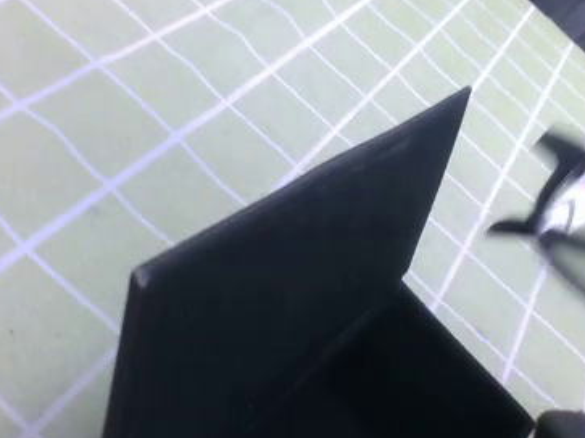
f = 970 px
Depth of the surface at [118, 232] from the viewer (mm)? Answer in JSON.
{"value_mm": 306}
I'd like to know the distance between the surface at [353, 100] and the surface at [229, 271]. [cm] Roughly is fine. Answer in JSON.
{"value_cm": 29}
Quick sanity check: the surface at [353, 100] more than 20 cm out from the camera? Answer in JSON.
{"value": true}
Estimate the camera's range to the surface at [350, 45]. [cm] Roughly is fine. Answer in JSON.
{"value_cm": 50}
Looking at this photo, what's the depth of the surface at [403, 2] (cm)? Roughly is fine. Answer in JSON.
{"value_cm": 59}
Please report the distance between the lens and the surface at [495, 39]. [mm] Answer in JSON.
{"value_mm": 640}
